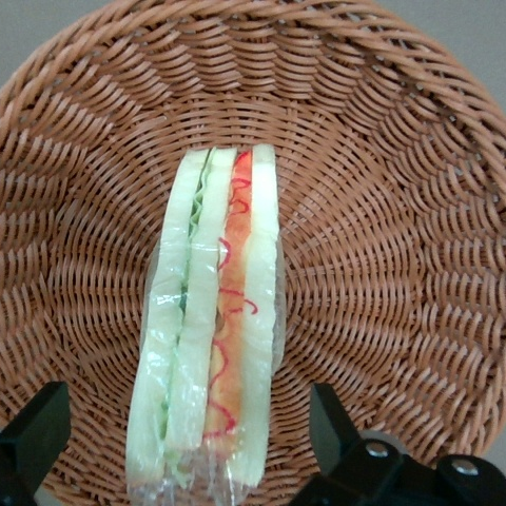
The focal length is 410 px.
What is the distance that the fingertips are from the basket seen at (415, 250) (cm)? 14.9
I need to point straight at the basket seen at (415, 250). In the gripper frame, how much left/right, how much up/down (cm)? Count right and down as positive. [12.1, -4.5]
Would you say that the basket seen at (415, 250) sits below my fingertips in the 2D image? no
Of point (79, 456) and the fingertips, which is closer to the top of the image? the fingertips
